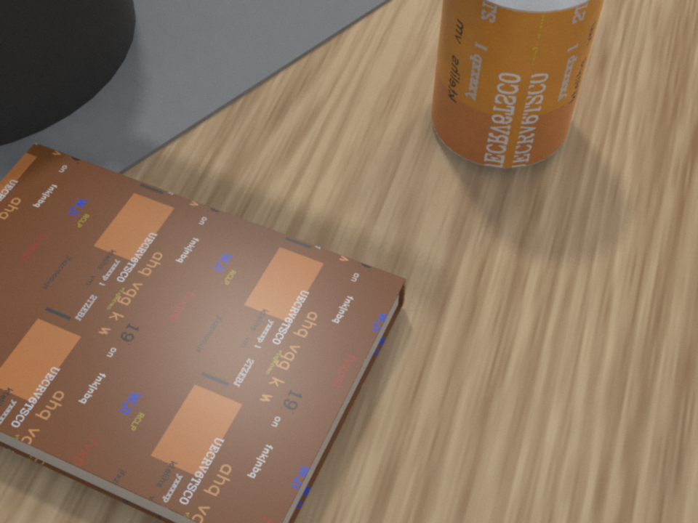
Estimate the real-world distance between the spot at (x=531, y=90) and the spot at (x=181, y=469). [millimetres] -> about 234 mm
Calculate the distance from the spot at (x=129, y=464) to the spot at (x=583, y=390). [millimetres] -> about 197 mm
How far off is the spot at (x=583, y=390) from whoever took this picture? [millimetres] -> about 416 mm
